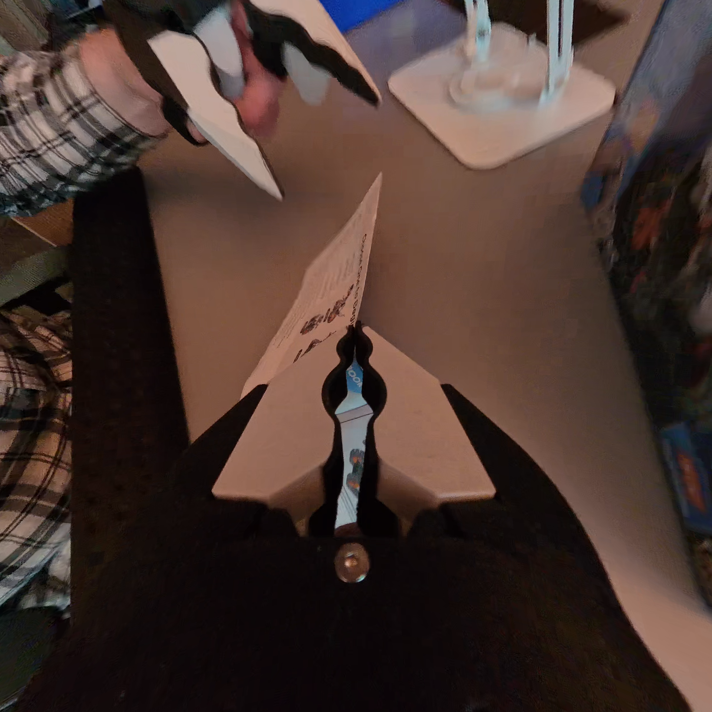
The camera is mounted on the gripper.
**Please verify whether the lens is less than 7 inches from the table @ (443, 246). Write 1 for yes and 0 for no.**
0

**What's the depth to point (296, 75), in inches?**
8.4 inches.

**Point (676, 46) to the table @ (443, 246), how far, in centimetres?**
16.4 centimetres.

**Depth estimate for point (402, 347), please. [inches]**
10.0 inches.

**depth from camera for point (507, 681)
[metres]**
0.038 metres.

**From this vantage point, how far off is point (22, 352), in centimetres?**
32.0 centimetres.

